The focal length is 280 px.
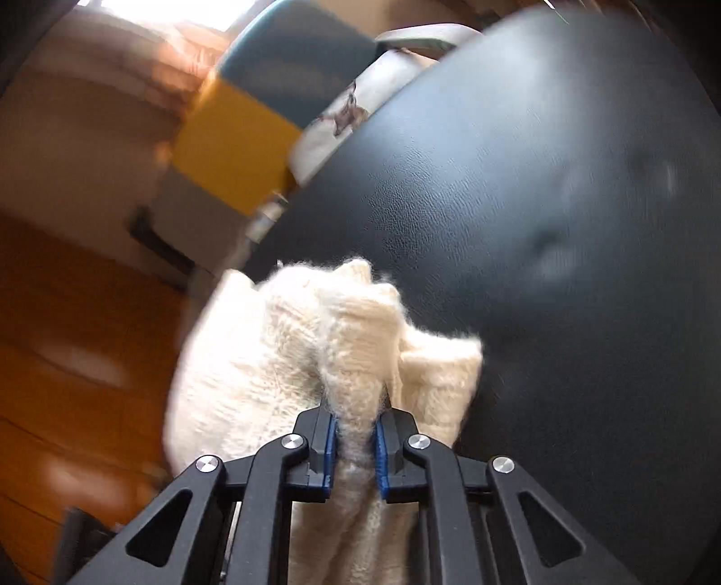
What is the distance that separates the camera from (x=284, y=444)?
79mm

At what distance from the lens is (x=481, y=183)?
0.142 metres

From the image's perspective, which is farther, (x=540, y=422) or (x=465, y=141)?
(x=465, y=141)

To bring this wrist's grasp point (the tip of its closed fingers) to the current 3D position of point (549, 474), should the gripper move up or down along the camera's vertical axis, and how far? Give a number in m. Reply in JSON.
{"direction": "down", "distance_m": 0.025}

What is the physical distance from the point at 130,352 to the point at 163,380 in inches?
9.65

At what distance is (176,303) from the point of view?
4.981 feet

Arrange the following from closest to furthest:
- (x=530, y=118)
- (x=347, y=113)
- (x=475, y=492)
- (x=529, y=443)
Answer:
(x=475, y=492) < (x=529, y=443) < (x=530, y=118) < (x=347, y=113)

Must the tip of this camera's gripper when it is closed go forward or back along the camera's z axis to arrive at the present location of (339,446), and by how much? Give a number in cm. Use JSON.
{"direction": "back", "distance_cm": 3.4}

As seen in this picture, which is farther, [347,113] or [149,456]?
[149,456]

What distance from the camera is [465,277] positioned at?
0.443 feet

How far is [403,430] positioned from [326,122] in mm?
740

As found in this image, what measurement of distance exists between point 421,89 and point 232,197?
33.70 inches

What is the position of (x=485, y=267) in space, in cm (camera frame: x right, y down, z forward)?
(6.6, -2.3, 12.8)

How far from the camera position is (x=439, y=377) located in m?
0.111

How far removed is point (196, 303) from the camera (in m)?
1.048

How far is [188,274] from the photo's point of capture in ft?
3.851

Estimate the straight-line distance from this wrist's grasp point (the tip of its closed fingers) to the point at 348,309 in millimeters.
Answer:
45

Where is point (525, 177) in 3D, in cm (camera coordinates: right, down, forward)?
(9.6, -7.6, 12.0)

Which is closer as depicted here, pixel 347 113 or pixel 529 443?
pixel 529 443

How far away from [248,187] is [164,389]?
1.113 meters

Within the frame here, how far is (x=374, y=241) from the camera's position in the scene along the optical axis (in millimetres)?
201

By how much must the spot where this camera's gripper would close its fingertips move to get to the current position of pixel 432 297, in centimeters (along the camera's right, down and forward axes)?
(4.1, -4.5, 1.8)

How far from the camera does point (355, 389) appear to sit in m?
0.099

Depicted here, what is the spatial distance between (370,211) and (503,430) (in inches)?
7.39

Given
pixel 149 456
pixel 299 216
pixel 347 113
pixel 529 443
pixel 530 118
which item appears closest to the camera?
pixel 529 443

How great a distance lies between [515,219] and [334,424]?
5.10 inches

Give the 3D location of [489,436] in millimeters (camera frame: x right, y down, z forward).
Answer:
(56, 52, 98)
